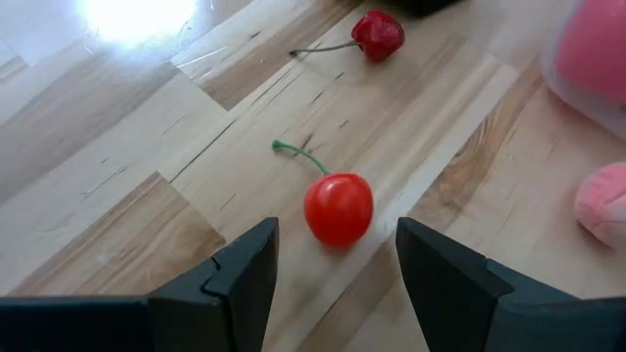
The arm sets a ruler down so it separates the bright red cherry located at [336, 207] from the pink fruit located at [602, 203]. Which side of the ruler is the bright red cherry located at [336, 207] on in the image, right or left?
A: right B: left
B
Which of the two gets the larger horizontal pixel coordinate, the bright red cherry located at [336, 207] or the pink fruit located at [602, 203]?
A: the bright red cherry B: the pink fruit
B
